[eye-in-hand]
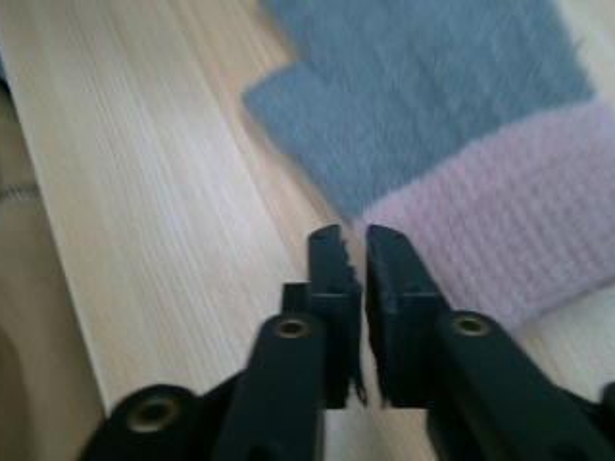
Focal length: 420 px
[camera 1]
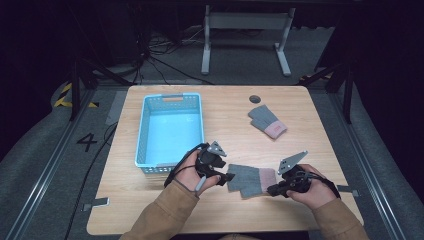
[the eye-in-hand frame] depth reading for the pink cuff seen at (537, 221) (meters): 0.11
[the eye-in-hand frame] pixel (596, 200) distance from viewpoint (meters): 0.11
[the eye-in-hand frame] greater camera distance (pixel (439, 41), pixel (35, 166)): pixel (35, 166)
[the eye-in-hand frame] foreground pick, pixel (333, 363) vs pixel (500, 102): pixel (333, 363)
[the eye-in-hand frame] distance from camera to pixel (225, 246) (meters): 0.15
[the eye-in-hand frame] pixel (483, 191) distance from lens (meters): 0.12
